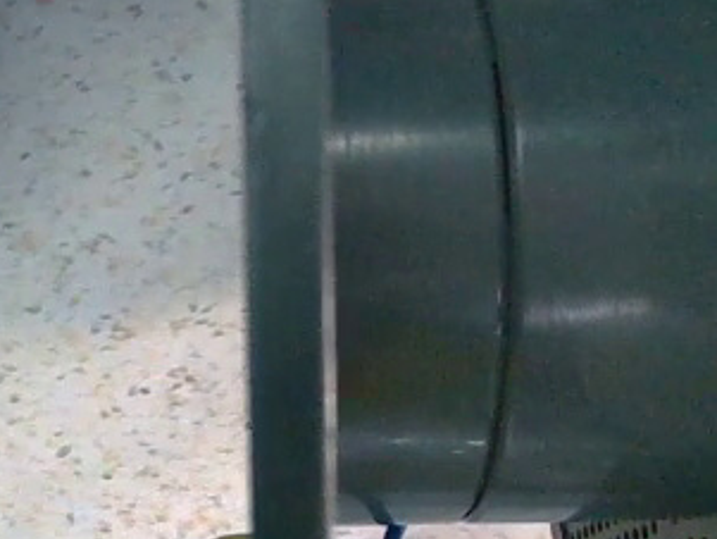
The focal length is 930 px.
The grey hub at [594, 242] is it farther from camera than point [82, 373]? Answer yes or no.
no

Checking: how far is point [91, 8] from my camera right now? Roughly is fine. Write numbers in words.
nine inches

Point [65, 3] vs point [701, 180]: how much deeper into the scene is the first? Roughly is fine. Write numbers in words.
five inches

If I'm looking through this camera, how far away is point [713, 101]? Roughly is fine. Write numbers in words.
four inches

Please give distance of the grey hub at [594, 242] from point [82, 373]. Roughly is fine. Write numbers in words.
seven inches

